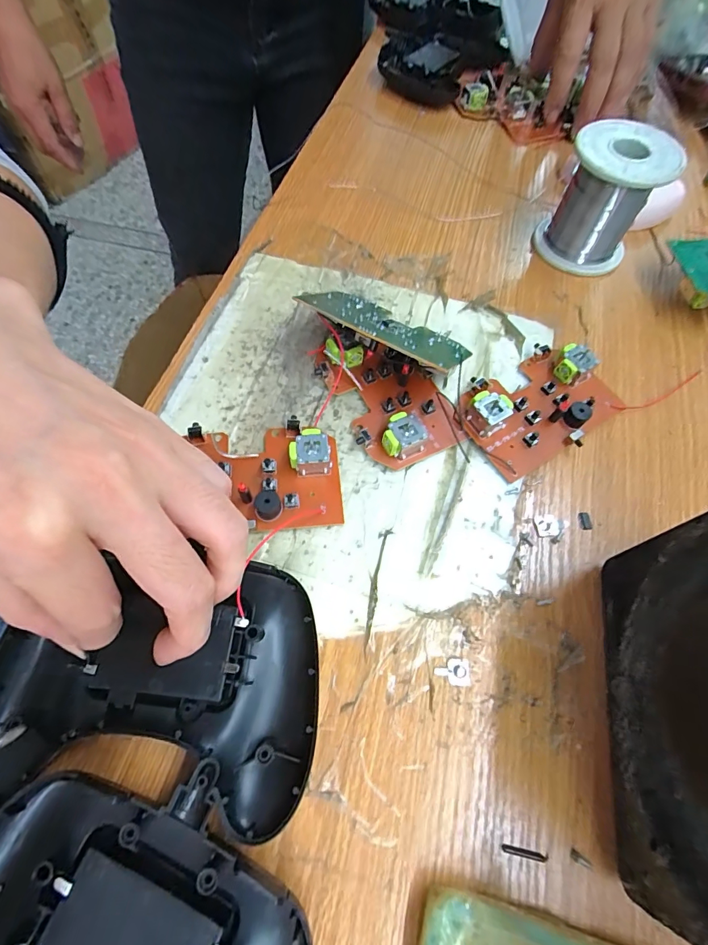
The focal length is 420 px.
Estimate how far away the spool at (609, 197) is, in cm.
27.4
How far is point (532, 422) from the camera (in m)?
0.22
